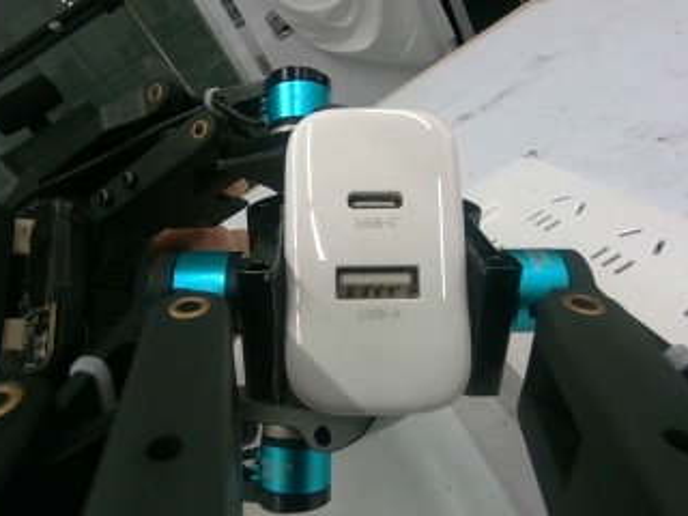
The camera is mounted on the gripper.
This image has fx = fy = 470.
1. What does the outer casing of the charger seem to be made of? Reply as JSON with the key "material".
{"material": "plastic"}
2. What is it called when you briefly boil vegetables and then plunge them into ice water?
Blanching
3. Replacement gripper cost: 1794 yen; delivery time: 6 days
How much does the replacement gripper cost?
The replacement gripper costs 1794 yen.
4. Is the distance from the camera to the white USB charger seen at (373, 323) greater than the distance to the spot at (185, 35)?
no
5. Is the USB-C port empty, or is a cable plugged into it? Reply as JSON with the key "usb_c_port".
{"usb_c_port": "empty"}
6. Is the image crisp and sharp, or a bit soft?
A bit soft
